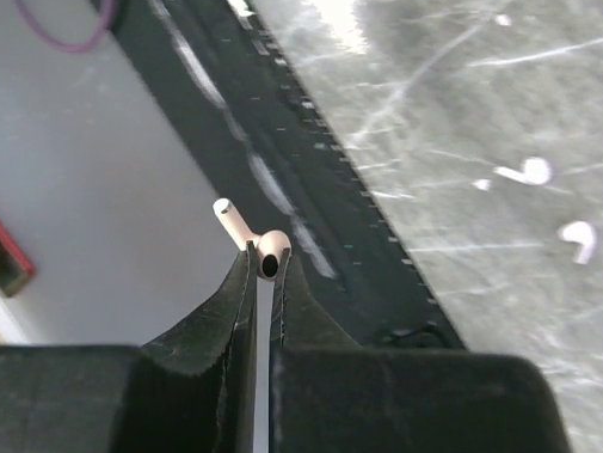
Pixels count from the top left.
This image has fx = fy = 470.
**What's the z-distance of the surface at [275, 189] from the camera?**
~38.3 centimeters

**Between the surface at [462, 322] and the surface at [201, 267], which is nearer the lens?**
the surface at [462, 322]

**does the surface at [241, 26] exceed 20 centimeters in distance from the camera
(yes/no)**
yes

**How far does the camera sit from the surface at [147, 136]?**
~41.0 centimeters

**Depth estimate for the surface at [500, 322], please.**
~36.1 centimeters

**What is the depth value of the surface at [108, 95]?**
~40.9 centimeters

